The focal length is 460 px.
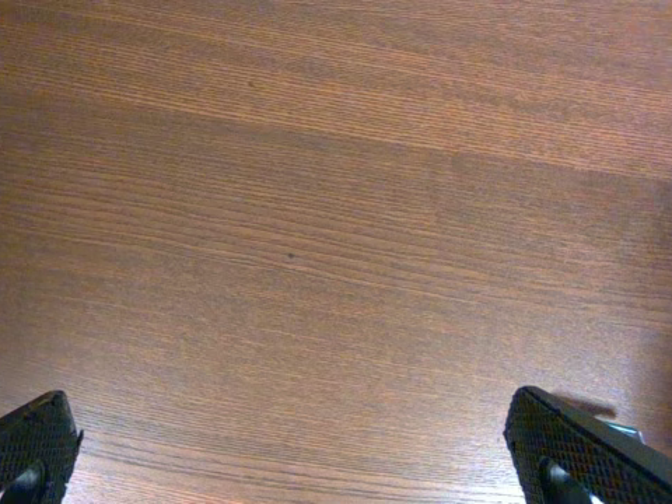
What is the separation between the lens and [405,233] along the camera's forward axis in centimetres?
33.2

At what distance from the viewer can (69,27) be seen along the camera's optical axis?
32.1 cm

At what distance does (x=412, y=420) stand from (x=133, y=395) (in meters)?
0.21

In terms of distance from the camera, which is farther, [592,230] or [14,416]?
[592,230]

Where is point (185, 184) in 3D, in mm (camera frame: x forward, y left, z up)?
(326, 111, 50)

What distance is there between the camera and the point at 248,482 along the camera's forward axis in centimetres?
33.3

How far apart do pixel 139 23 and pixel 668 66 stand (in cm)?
37.8

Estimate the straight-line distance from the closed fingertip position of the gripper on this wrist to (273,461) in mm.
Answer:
270

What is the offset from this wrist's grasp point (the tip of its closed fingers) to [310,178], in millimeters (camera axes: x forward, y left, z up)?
(234, 10, 87)

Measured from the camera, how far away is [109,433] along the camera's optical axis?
32.9cm

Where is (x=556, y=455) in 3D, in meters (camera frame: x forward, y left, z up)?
(0.083, -0.039, -0.036)

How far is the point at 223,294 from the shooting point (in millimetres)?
329

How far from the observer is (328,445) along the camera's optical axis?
1.096ft

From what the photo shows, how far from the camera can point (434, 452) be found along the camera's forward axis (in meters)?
0.34

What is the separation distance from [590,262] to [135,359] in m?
0.34

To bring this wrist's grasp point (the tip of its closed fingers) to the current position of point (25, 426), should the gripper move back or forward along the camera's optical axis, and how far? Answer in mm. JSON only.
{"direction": "back", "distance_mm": 21}

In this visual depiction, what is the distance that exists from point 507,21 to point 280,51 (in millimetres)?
162

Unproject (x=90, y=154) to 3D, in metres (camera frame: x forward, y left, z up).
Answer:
(0.324, 0.184, 0.073)

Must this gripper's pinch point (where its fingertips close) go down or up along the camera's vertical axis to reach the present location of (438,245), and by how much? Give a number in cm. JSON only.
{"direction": "up", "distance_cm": 3.8}

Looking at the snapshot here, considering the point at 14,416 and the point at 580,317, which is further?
the point at 580,317

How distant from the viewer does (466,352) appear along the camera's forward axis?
1.100 ft

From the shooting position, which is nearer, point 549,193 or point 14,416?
point 14,416

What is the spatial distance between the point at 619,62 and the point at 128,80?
1.153ft

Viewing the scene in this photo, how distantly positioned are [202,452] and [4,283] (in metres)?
0.20

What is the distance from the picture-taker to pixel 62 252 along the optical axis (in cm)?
32.5
